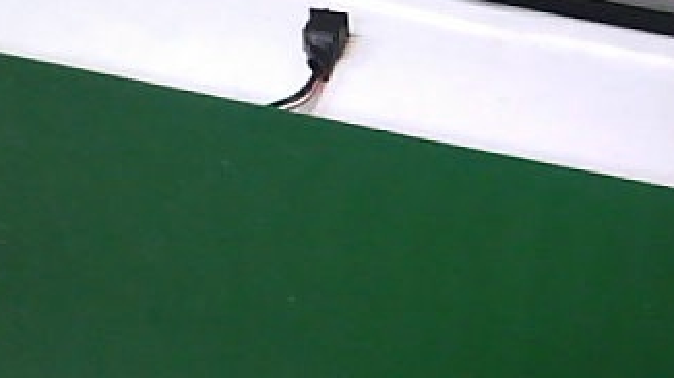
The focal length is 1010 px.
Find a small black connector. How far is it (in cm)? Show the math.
Pixel: (329, 25)
Edge pixels: (312, 70), (334, 12)
Apparent size = √((334 - 312)² + (70 - 12)²) = 62 px
Actual size ≈ 3.2 cm
Distance from the camera = focal length · actual size / apparent size = 1010 · 3.2 / 62 = 52.1 cm
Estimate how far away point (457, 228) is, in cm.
35.9
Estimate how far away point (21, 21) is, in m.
0.515
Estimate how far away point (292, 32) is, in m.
0.518
